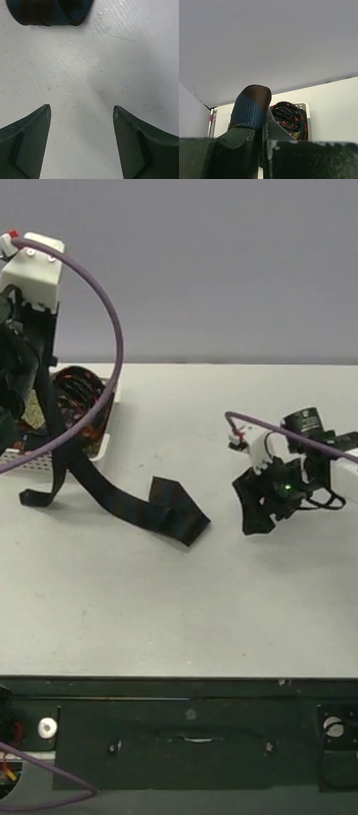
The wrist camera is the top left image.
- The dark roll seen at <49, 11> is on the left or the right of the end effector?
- Left
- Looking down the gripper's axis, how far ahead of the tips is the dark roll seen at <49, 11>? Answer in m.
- 0.078 m
